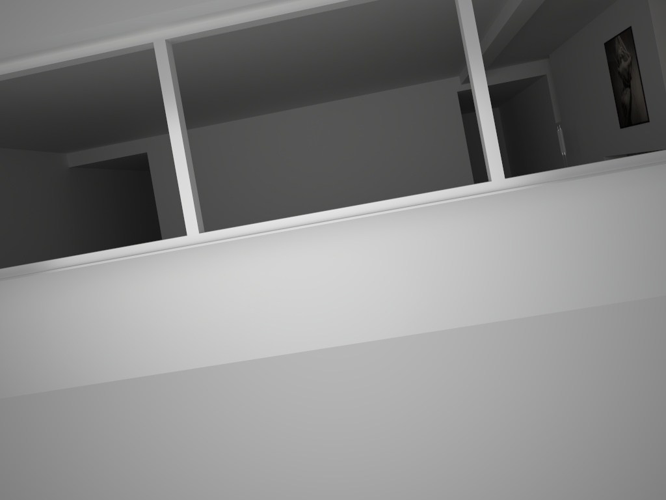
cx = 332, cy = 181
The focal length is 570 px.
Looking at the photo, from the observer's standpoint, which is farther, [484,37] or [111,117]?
[111,117]

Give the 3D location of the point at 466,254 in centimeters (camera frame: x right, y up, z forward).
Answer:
(89, -49, 382)

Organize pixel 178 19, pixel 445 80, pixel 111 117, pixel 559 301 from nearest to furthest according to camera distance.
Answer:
1. pixel 559 301
2. pixel 178 19
3. pixel 111 117
4. pixel 445 80

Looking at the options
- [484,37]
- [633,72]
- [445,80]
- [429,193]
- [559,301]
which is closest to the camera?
[429,193]

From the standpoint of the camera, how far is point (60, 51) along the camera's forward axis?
3.76 metres

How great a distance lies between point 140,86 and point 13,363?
3.00 metres

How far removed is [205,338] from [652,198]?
3.13 meters

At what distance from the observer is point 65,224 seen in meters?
9.34

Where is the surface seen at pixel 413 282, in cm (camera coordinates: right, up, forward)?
(54, -68, 385)

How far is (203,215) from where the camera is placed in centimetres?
952

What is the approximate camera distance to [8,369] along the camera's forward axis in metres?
4.14

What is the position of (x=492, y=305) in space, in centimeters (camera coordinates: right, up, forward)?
(106, -83, 380)

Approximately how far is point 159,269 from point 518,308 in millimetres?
2474

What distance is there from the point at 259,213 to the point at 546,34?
5073 mm

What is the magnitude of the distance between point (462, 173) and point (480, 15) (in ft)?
12.4

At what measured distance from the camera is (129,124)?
26.5 ft

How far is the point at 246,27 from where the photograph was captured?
3.75 m

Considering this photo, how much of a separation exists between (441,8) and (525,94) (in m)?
5.79

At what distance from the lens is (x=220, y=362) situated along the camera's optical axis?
399cm

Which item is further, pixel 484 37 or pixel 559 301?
pixel 484 37

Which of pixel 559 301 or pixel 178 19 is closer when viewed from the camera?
pixel 559 301

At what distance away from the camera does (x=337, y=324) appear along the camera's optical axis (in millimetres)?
3903

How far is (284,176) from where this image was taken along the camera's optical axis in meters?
9.38
